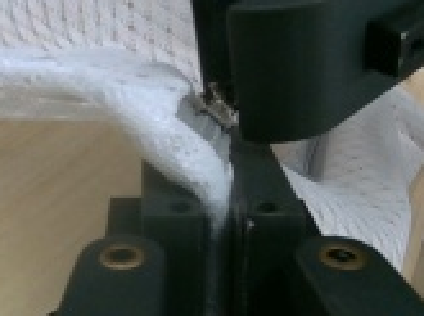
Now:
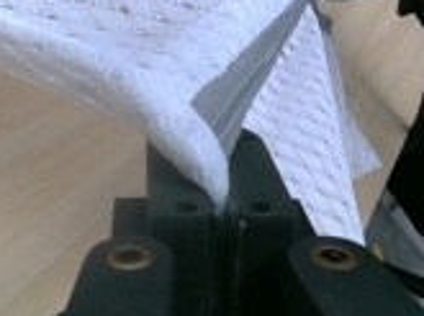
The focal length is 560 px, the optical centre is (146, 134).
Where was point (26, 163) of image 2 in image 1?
[38, 188]
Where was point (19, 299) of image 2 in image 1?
out of view
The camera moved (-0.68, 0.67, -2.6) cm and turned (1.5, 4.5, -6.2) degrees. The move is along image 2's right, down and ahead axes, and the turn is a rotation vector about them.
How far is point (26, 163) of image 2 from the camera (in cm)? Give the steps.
Same point in image 1: (38, 188)
Lens distortion: small
With the camera's turn undone = (38, 188) rotated by (-1.5, -4.5, 6.2) degrees = (-15, 189)
Parallax in x = -15 - 26 = -41 px
Pixels from centre = -15 - 146 = -161 px
Depth = (focal length * move right - pixels from centre * move ahead) / parallax = (560 * (-0.68) - (-161) * (-2.6)) / (-41) = (-380.8 - 418.6) / (-41) = -799.4 / (-41) = 19.5 cm
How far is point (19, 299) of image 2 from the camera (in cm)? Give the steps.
Same point in image 1: out of view, so can't triangulate
Depth by eye ≈ 17.3 cm
